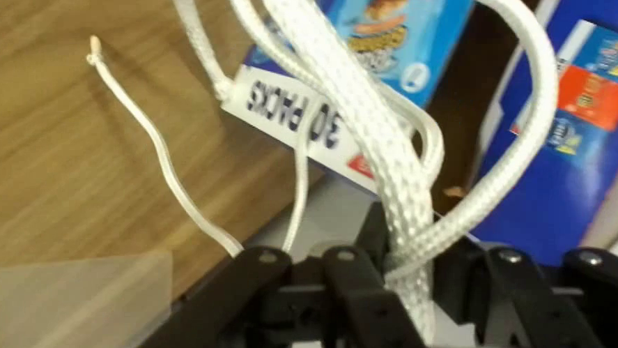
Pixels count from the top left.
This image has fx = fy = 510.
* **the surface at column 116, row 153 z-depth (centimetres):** 39.4
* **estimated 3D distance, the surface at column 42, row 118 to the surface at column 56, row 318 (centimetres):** 16.5
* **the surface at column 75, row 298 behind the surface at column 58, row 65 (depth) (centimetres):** 6.0
